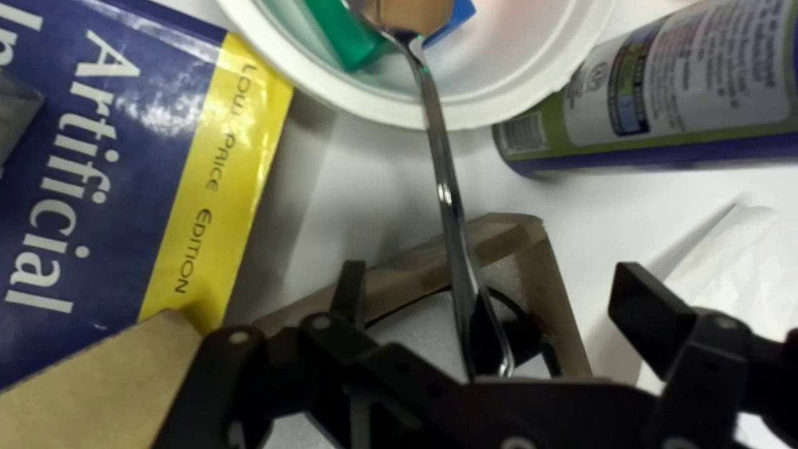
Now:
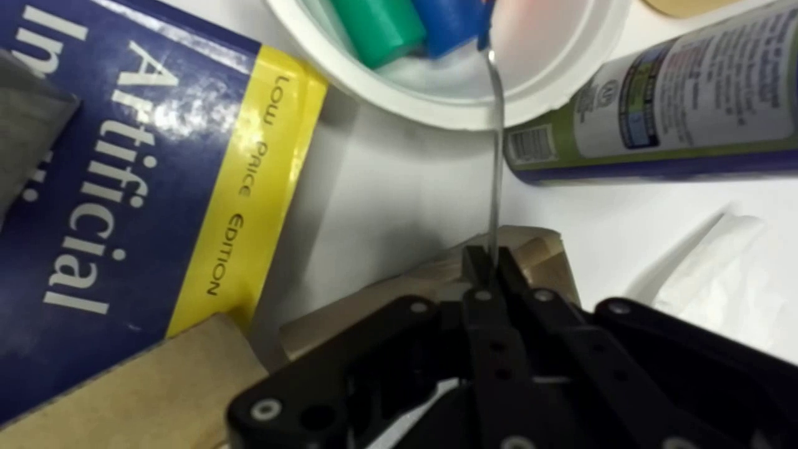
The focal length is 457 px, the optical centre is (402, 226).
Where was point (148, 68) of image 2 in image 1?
[107, 59]
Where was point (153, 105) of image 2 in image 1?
[114, 96]
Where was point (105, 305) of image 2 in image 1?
[69, 304]
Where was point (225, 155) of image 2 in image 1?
[190, 148]
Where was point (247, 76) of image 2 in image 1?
[211, 65]
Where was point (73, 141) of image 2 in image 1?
[31, 136]
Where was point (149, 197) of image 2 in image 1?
[112, 193]
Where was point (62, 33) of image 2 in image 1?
[16, 24]
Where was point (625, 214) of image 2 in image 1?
[628, 205]
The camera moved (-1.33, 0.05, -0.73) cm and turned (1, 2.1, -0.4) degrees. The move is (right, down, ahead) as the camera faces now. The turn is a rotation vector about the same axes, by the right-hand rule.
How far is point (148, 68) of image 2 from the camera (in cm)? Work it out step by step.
Match in image 1: (107, 59)
Lens distortion: small
With the camera's turn undone = (107, 59) rotated by (-1, -2.1, 0.4) degrees = (86, 62)
Parallax in x = 86 - 148 = -62 px
Pixels from centre = 86 - 402 = -316 px
Depth = (focal length * move right - pixels from centre * move ahead) / parallax = (457 * (-1.33) - (-316) * (-0.73)) / (-62) = (-607.81 - 230.68) / (-62) = -838.49 / (-62) = 13.5 cm
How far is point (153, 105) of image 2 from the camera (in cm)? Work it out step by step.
Match in image 1: (114, 96)
Lens distortion: small
With the camera's turn undone = (114, 96) rotated by (-1, -2.1, 0.4) degrees = (92, 99)
Parallax in x = 92 - 153 = -61 px
Pixels from centre = 92 - 402 = -310 px
Depth = (focal length * move right - pixels from centre * move ahead) / parallax = (457 * (-1.33) - (-310) * (-0.73)) / (-61) = (-607.81 - 226.3) / (-61) = -834.11 / (-61) = 13.7 cm
